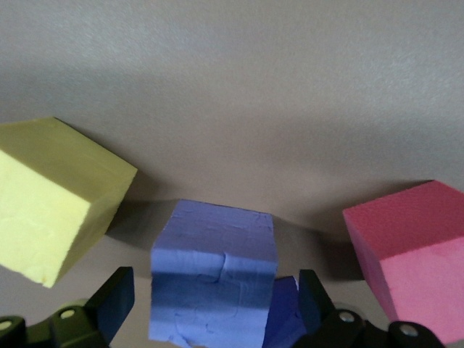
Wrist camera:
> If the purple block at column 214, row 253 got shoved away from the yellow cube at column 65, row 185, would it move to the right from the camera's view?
yes
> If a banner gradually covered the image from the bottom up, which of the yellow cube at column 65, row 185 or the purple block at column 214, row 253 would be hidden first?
the purple block
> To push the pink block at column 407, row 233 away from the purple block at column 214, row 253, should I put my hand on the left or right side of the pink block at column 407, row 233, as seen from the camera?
left
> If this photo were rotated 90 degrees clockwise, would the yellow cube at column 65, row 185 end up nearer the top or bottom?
top
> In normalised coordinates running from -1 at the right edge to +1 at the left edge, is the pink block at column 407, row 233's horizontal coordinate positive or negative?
negative
